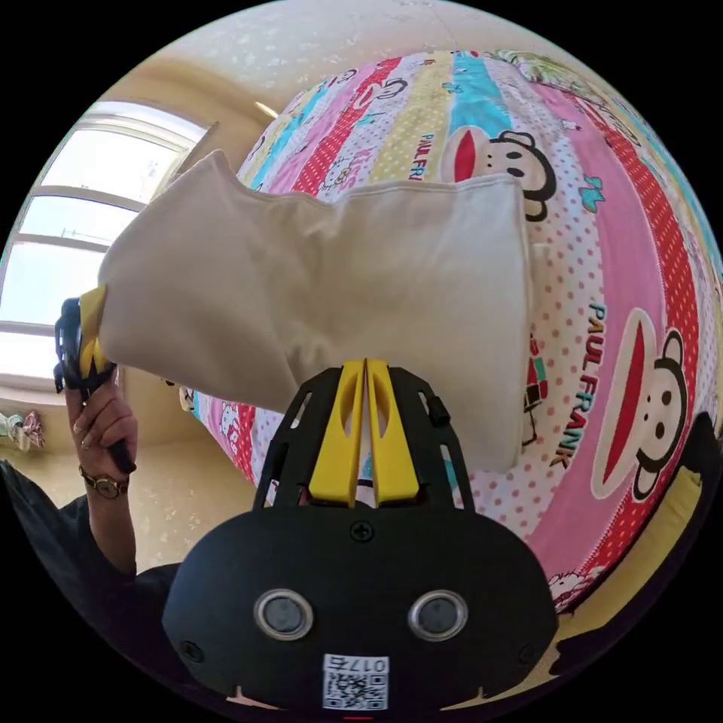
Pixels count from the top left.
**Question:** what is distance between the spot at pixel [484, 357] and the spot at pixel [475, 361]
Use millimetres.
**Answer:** I'd say 7 mm.

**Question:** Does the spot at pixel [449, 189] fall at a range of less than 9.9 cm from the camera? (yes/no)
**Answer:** no

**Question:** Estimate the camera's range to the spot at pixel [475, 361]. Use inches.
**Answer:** About 5.5 in from the camera.

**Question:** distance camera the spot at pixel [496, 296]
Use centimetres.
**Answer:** Somewhere near 13.0 cm.

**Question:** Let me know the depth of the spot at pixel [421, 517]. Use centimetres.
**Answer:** About 4.6 cm.

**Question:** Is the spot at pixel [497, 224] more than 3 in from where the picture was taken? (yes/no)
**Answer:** yes

